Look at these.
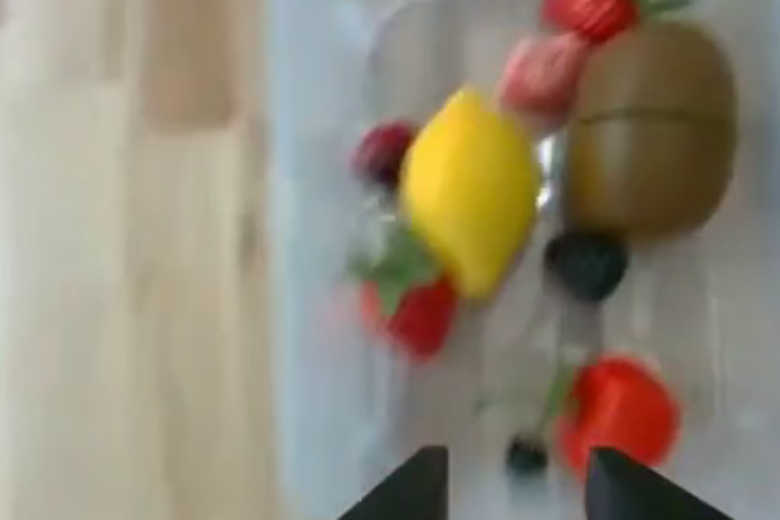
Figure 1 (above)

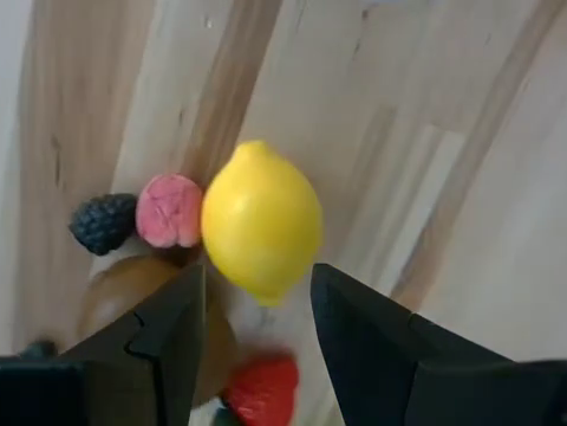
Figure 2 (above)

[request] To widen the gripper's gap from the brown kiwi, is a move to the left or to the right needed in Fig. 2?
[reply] Right
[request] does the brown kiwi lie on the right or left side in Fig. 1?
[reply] Right
